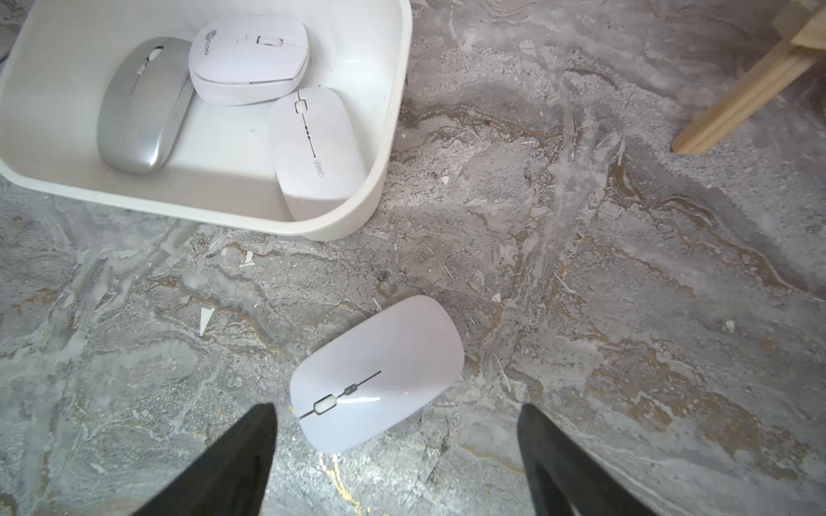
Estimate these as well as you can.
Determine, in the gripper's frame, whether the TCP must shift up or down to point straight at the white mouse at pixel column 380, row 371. down
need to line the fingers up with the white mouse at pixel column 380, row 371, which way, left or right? left
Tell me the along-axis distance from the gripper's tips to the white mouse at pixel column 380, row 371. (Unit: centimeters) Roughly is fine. 6
